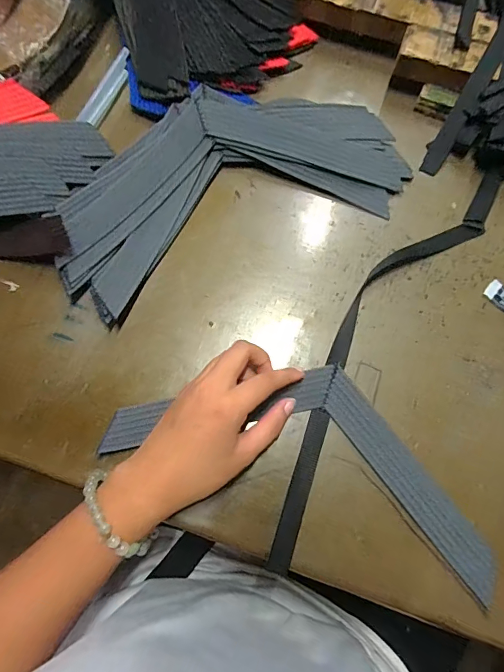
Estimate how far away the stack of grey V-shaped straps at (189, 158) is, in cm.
37.2
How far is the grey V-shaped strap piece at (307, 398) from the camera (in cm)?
32.3
